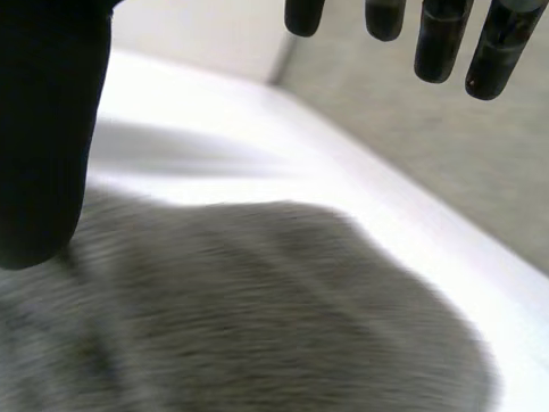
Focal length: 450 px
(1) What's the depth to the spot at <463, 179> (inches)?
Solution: 26.4 inches
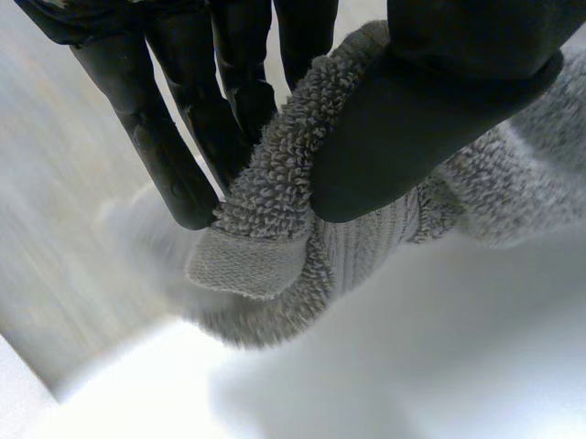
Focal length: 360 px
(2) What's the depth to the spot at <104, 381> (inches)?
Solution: 24.5 inches
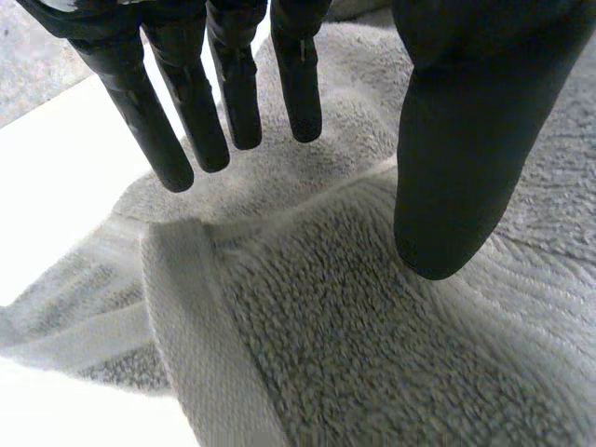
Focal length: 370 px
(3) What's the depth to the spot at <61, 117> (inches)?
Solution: 20.0 inches
